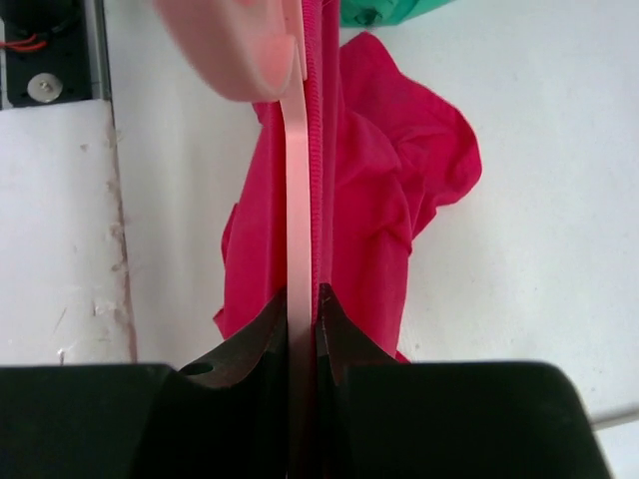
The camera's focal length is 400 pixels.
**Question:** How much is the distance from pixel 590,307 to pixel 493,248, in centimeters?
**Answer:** 11 cm

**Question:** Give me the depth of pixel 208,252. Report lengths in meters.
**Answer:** 0.35 m

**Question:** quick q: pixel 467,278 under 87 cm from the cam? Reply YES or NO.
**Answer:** YES

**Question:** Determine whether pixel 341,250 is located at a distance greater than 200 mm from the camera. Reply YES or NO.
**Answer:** YES

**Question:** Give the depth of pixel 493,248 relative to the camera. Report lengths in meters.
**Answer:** 0.38 m

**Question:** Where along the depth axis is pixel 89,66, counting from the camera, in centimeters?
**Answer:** 37 cm

